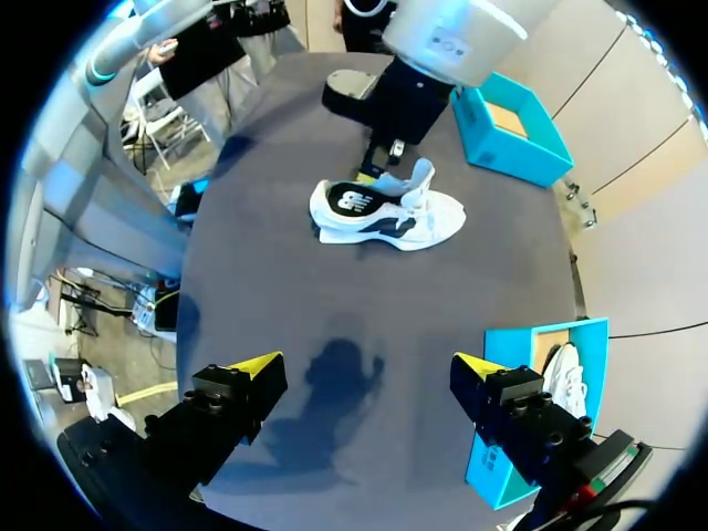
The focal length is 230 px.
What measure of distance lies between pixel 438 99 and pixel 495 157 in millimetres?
426

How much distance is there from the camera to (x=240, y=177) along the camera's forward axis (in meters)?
0.45

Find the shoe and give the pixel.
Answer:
(387, 216)

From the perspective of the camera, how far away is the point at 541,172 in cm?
46.9

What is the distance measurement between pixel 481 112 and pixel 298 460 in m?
0.86

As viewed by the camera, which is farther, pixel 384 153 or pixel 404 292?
pixel 404 292

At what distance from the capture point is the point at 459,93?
1.665 ft

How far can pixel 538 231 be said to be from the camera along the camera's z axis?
1.613ft

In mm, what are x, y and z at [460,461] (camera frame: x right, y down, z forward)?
(198, 413, 351)

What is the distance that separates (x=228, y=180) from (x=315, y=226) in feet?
0.85

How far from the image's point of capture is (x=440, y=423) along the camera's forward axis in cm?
37.3

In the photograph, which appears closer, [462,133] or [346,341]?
[346,341]

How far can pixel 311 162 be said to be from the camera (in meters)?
0.47

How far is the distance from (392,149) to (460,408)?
1.507ft

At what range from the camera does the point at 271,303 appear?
397 mm

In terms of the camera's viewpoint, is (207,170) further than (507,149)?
Yes

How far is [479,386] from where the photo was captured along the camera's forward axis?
0.244 feet

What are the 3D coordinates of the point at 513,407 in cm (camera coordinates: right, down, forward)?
(4.7, 4.4, 5.6)
